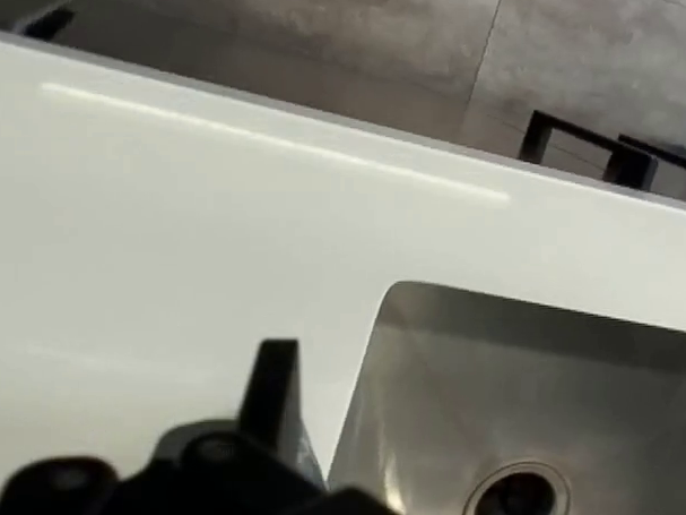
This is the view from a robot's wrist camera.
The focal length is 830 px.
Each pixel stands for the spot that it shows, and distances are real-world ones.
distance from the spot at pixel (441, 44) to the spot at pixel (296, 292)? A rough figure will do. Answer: 98 cm
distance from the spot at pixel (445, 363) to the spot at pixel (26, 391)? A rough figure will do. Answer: 39 cm
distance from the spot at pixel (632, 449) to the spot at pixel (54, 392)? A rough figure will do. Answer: 61 cm
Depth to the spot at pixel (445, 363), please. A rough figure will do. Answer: 76 cm
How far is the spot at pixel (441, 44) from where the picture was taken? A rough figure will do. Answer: 140 cm
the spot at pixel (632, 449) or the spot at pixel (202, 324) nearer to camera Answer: The spot at pixel (202, 324)
